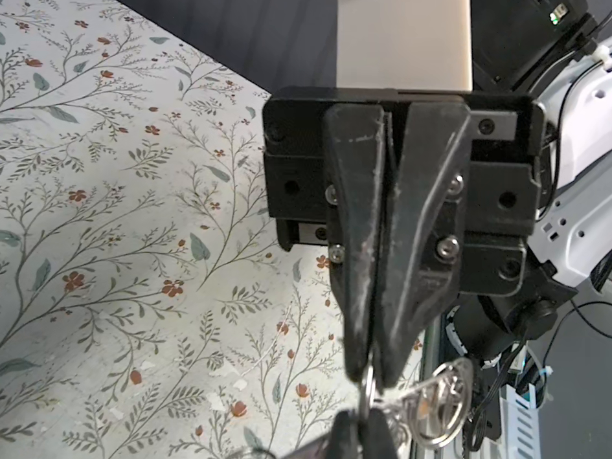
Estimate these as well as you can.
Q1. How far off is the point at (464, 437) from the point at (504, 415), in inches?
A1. Somewhere around 2.5in.

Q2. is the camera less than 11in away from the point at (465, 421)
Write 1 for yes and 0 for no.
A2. 0

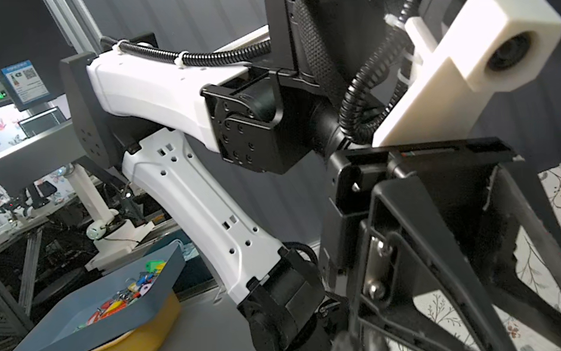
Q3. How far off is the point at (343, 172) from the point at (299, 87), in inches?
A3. Somewhere around 3.7in.

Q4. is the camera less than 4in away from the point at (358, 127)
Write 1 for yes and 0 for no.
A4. 0

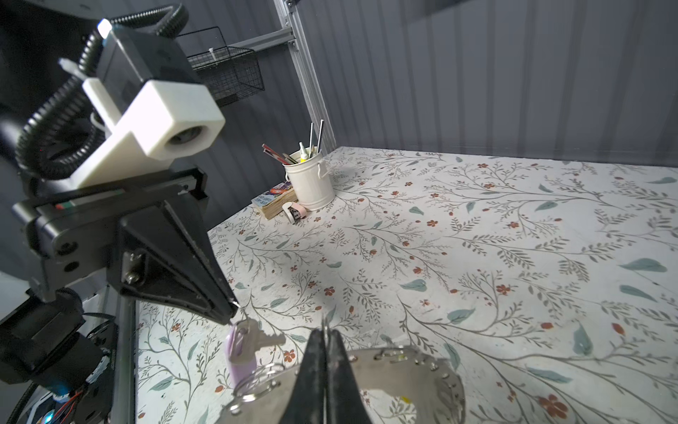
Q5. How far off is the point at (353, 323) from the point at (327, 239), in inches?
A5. Somewhere around 7.1in.

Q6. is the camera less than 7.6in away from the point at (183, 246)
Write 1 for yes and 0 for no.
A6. 1

